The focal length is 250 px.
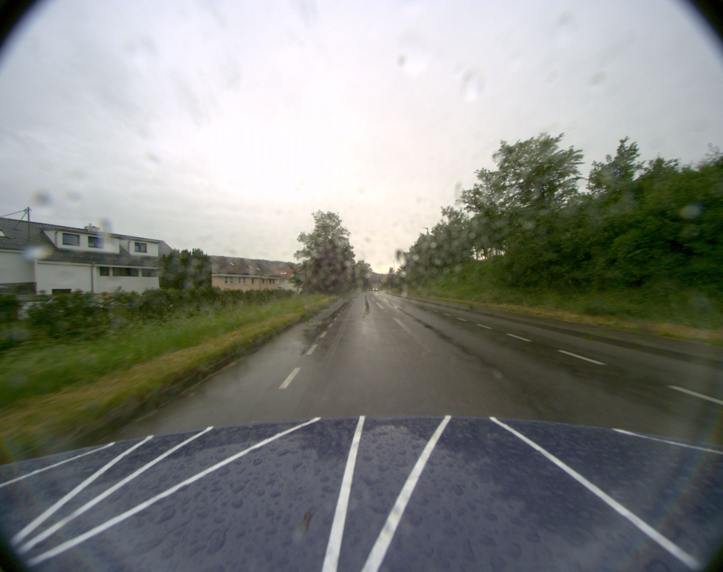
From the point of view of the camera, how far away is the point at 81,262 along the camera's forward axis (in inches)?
924

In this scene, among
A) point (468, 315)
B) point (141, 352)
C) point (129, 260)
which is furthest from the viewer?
point (129, 260)

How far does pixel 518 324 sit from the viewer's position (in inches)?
368

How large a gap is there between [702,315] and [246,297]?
20.6 meters

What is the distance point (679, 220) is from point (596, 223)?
9.26ft

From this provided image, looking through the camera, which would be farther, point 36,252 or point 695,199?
point 36,252

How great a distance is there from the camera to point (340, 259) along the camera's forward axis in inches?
1706

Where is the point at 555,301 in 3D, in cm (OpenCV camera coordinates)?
(861, 55, 1135)

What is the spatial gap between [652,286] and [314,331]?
1158 centimetres

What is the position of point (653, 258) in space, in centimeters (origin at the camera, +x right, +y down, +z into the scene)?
(961, -101, 840)

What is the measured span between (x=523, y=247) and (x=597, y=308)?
5.50 m

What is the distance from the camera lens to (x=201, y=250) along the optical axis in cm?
2800

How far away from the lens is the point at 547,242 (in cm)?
1200

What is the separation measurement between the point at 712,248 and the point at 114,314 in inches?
718

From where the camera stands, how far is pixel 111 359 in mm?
4513

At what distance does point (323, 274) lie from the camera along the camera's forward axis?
34930mm

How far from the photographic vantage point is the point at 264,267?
65.1 m

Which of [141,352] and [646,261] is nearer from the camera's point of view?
[141,352]

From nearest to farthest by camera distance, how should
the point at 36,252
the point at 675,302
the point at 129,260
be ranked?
the point at 675,302, the point at 36,252, the point at 129,260

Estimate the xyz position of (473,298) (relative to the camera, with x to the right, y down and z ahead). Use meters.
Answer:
(7.97, 0.71, 18.23)

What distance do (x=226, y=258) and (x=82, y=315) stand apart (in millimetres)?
49957

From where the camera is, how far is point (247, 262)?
56.0 metres

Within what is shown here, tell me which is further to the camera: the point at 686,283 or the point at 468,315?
the point at 468,315
